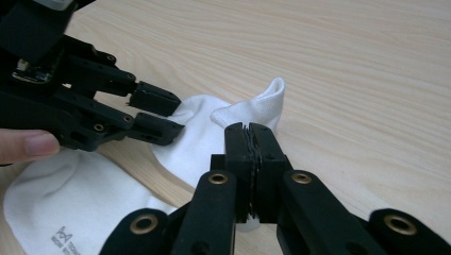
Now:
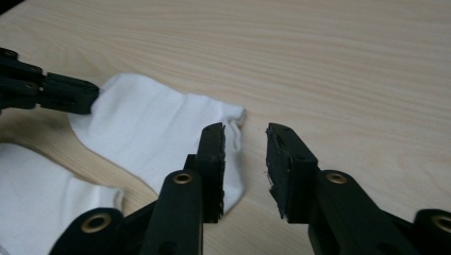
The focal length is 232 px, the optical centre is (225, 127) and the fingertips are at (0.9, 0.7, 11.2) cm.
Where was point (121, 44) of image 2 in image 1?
[190, 57]
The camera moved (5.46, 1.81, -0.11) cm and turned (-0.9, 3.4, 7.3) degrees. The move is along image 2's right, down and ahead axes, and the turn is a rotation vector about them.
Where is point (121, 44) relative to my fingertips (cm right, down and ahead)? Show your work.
In image 1: (190, 57)
Lens distortion: small
With the camera's turn undone = (190, 57) rotated by (0.9, -3.4, -7.3) degrees = (167, 58)
Parallax in x = 167 - 121 = 46 px
Pixels from centre = 167 - 225 = -58 px
Depth = (focal length · move right - pixels from centre · move ahead) / parallax = (232 · 5.46 - (-58) · (-0.11)) / 46 = (1266.72 - 6.38) / 46 = 1260.34 / 46 = 27.4 cm
Right of the camera = (x - centre x) · depth / focal length = (121 - 225) · 27.4 / 232 = -12.3 cm
Down from the camera = (y - centre y) · depth / focal length = (44 - 127) · 27.4 / 232 = -9.8 cm
From the fingertips = (right, down, depth) - fingertips = (-12.3, -9.8, 27.4) - (0.9, 0.7, 11.2) = (-13.2, -10.5, 16.2) cm
If I closed now, would that point be between the fingertips? no
